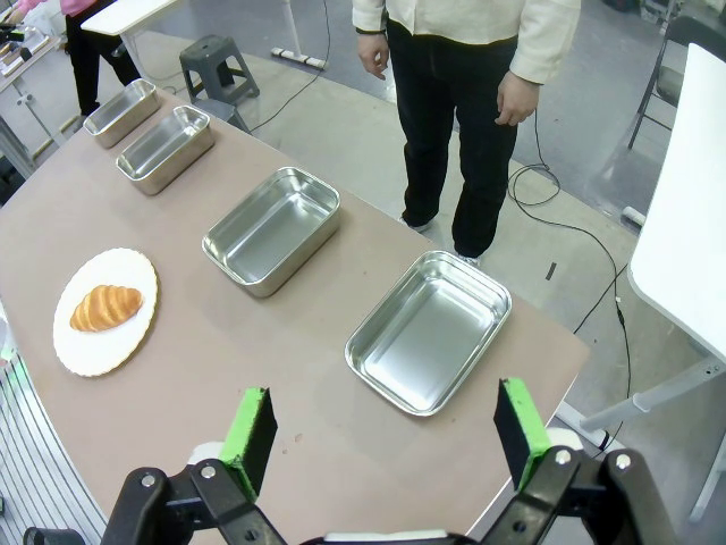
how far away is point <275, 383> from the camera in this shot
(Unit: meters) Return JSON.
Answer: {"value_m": 0.490}
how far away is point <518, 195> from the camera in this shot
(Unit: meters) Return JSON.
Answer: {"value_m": 1.693}
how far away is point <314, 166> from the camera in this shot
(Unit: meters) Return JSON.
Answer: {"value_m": 1.930}
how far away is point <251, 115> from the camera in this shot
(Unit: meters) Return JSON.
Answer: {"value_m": 2.199}
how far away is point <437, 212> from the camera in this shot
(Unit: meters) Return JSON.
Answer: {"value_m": 1.558}
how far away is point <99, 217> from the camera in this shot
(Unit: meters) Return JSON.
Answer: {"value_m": 0.671}
